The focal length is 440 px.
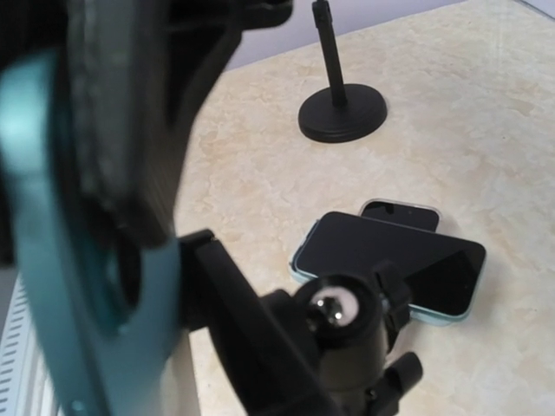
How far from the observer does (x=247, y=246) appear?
17.29 inches

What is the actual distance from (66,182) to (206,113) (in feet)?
2.057

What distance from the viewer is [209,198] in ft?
1.669

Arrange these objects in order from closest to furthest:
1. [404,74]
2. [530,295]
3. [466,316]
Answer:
[466,316], [530,295], [404,74]

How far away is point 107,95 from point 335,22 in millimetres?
795

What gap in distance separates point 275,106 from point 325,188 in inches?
7.78

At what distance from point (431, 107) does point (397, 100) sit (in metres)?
0.046

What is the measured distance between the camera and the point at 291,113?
1.940 feet

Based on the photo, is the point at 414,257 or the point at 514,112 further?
the point at 514,112

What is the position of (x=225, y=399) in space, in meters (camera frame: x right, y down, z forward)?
(-0.038, 0.150, 0.329)

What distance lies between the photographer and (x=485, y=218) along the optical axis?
1.265ft

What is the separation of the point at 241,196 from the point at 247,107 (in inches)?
7.49

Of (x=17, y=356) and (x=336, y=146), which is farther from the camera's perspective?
(x=336, y=146)

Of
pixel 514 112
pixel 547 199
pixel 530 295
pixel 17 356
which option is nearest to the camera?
pixel 530 295

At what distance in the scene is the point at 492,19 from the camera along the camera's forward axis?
65.2 cm

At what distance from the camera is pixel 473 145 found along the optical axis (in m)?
0.456

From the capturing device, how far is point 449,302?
11.90 inches

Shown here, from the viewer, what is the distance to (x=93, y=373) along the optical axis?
55 mm

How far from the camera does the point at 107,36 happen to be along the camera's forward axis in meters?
0.045

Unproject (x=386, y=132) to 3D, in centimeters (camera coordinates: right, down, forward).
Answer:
(13.3, -9.0, 51.0)

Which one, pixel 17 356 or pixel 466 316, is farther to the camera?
pixel 17 356

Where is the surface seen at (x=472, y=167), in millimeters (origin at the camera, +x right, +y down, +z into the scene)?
(206, -42, 434)
